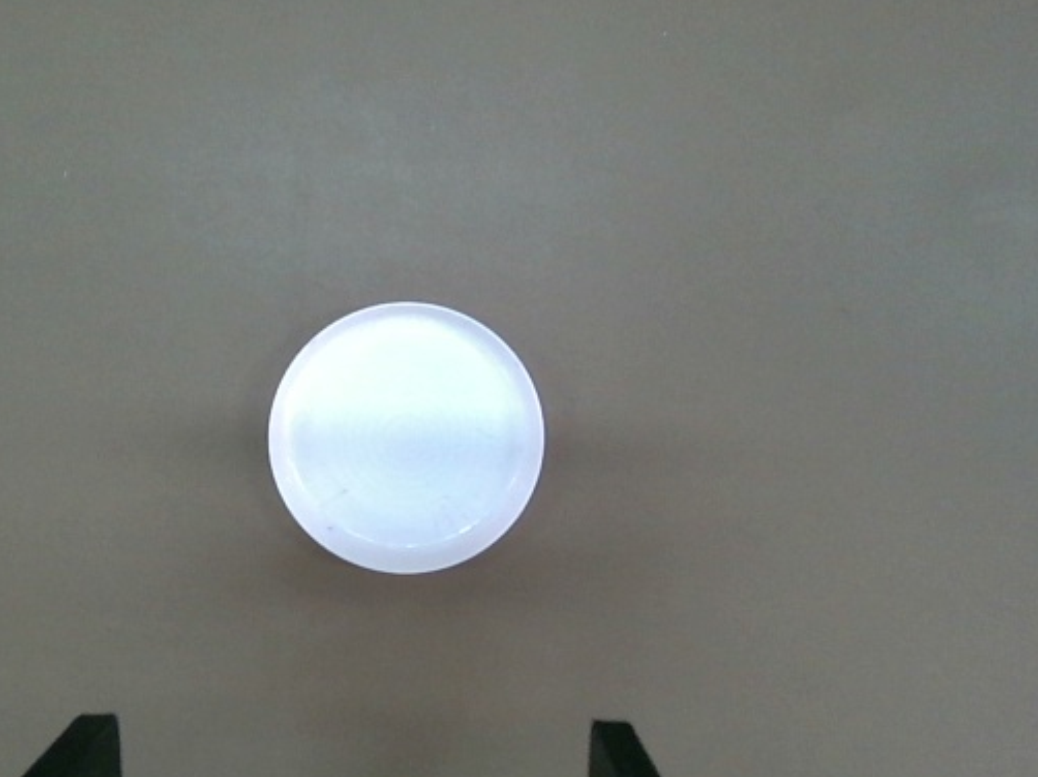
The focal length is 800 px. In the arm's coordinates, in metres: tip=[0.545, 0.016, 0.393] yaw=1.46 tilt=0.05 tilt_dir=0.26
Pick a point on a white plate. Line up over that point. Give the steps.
White plate: at (406, 414)
Going straight down, the gripper lands at: (383, 445)
Error right in the picture: about 0.016 m
Error up in the picture: about 0.021 m
Picture right, in the arm's axes = (cos(yaw), sin(yaw)) = (cos(1.46), sin(1.46)) = (0.111, 0.994)
Picture up, in the arm's axes = (-sin(yaw), cos(yaw)) = (-0.994, 0.111)
Move = error right * picture right + error up * picture up = 0.016 * (0.111, 0.994) + 0.021 * (-0.994, 0.111) = (-0.019, 0.018) m
New position = tip + move = (0.545, 0.016) + (-0.019, 0.018) = (0.526, 0.034) m
Distance to move = sqrt((-0.019)^2 + 0.018^2) = 0.026 m
Lined up before the move (within 0.02 m)? 0.026 >= 0.02, so no
